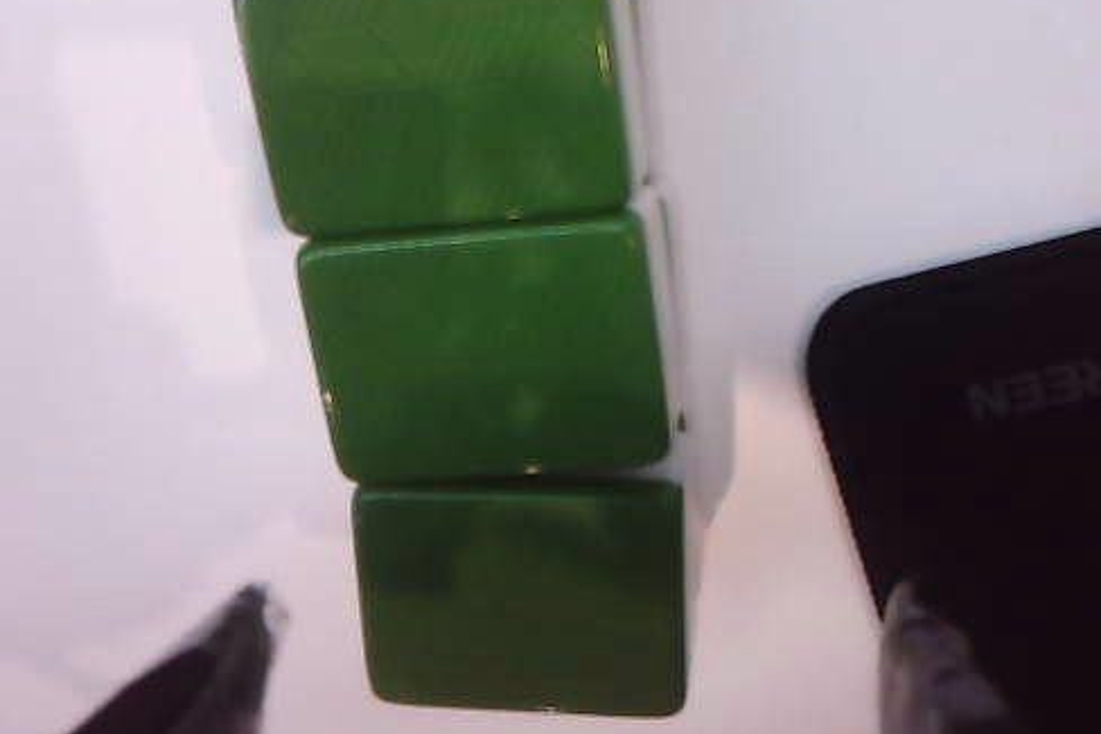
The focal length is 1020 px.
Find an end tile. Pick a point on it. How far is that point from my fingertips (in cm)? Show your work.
Where the fingertips would meet: at (568, 635), depth ≈ 9.5 cm
End tile: at (520, 595), depth ≈ 13.3 cm
Ahead = object depth - fingertip depth = 13.3 - 9.5 = 3.8 cm
Right of the fingertips ≈ -1.0 cm
Down from the fingertips ≈ 1.0 cm
Distance = √(ahead² + right² + down²) = √(3.8² + (-1.0)² + 1.0²) = 4.1 cm
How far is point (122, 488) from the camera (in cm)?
18.7
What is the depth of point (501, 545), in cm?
13.1
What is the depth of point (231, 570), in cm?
18.9
